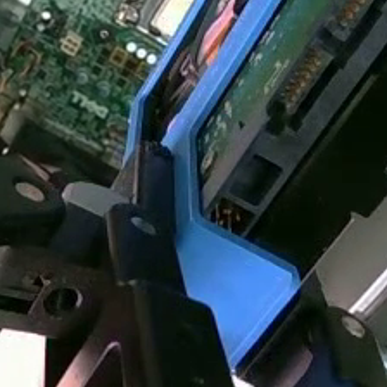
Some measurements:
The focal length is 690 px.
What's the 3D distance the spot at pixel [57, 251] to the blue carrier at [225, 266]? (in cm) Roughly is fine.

3 cm

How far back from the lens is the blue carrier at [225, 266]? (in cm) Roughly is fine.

13 cm

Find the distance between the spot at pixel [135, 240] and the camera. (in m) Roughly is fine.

0.11 m

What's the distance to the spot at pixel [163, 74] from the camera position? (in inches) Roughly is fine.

9 in

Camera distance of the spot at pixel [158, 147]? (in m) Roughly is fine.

0.16 m

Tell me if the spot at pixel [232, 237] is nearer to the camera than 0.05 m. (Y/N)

N

